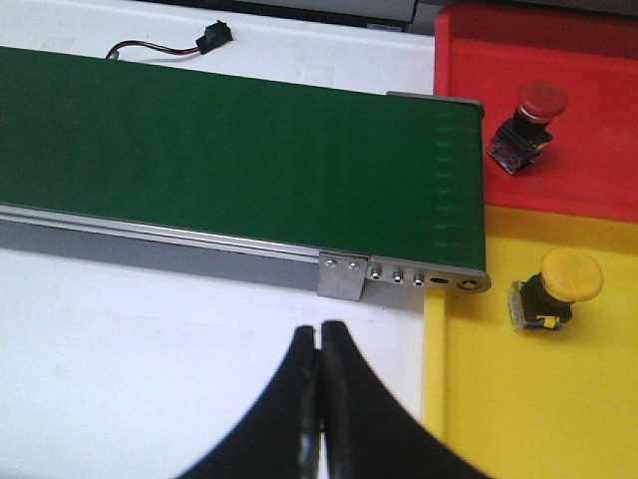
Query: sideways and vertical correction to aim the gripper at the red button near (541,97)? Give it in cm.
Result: 17.6 cm to the right, then 3.2 cm up.
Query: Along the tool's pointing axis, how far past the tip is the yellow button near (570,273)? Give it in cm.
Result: 18.1 cm.
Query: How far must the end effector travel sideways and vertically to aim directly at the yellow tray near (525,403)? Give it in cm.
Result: 14.2 cm to the right, then 16.0 cm down.
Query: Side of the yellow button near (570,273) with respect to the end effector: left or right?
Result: Right.
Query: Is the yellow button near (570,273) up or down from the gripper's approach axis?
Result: Down.
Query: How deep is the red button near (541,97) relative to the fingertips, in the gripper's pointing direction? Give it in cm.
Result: 29.8 cm.
